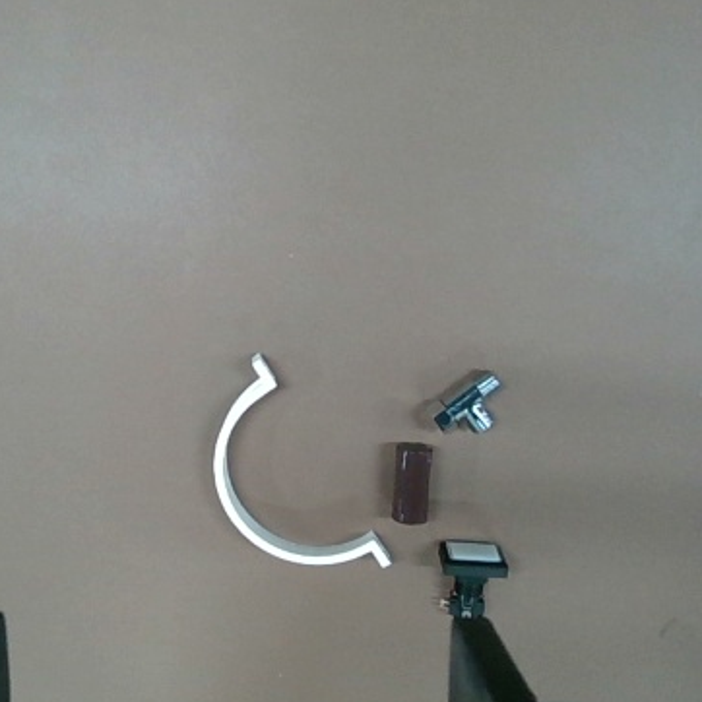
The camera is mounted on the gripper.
[request] Is the brown cylinder less than 20 centimetres away from the gripper tips or not?
A) No B) Yes
[reply] A
